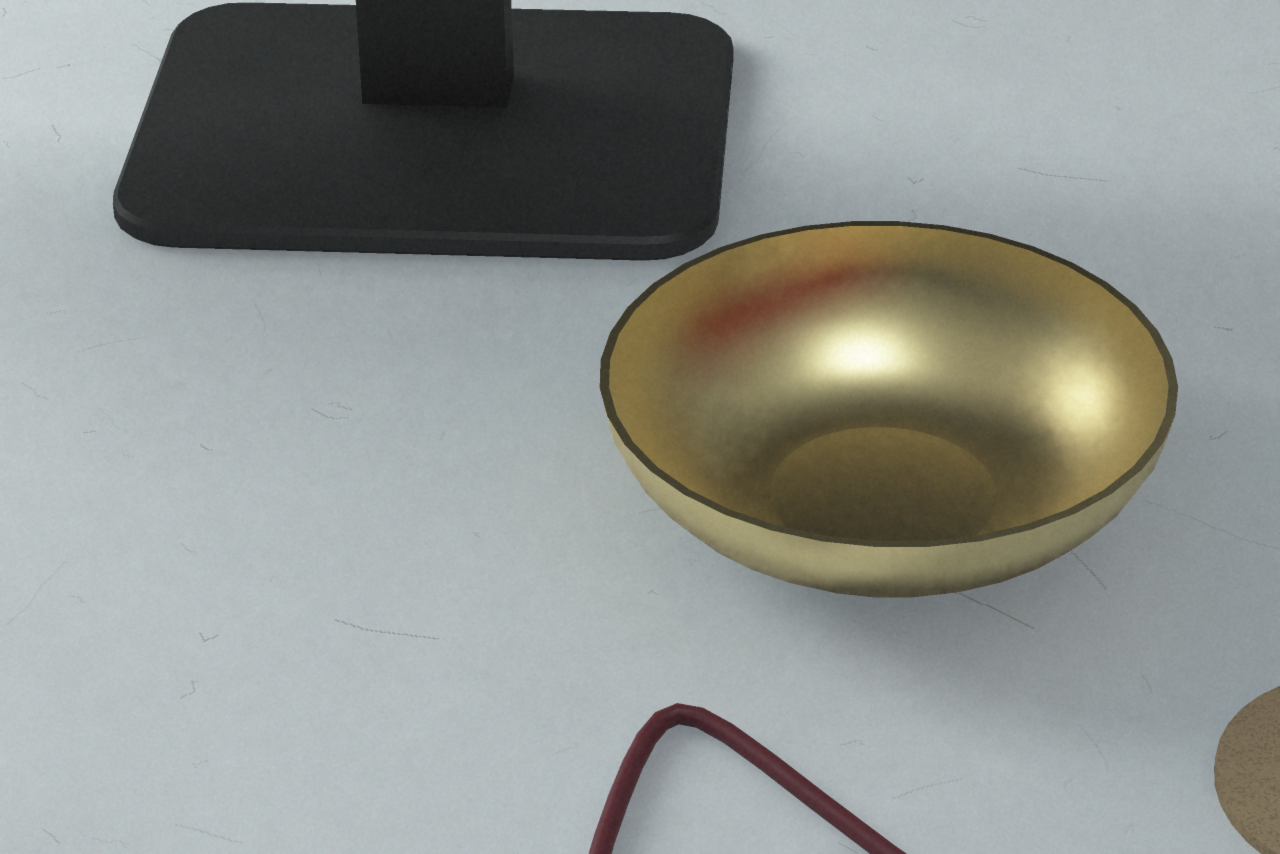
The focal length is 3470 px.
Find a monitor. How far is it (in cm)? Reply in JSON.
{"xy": [433, 131], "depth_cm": 129.1}
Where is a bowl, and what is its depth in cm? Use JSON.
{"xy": [887, 404], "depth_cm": 115.2}
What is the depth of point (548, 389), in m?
1.170
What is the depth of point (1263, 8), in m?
1.384
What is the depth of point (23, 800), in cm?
100.2
